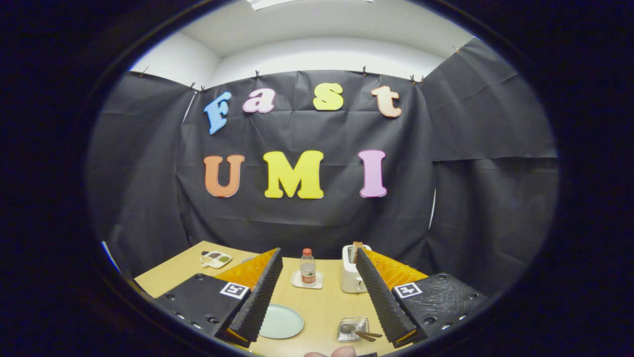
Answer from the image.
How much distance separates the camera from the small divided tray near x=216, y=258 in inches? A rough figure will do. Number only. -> 24
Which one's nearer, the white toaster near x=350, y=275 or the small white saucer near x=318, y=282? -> white toaster
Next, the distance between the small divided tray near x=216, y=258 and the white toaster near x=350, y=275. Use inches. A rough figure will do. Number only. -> 27
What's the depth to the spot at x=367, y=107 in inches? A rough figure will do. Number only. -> 35
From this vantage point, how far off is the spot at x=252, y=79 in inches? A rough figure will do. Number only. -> 34
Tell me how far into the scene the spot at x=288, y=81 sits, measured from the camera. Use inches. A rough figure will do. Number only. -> 35
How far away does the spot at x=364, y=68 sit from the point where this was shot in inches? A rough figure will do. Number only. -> 34
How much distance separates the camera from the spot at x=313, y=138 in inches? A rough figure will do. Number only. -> 36
